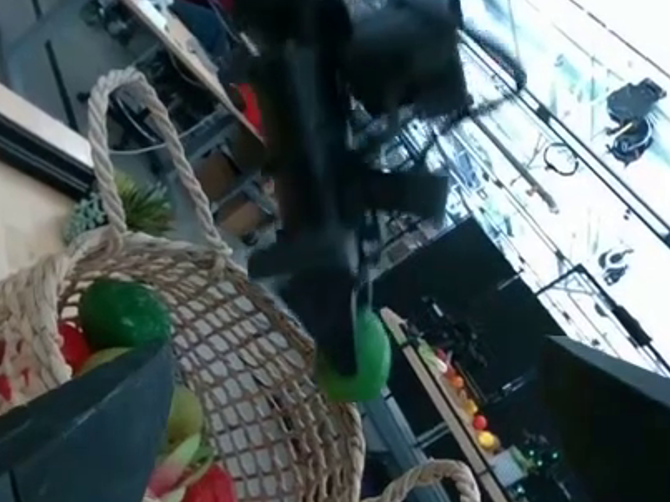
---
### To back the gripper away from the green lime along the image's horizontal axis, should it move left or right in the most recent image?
Right.

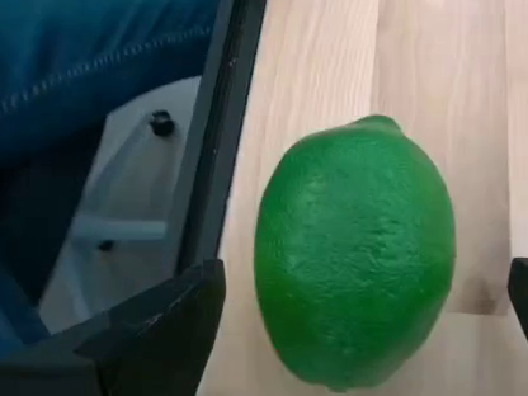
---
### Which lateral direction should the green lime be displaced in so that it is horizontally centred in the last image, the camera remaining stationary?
Left.

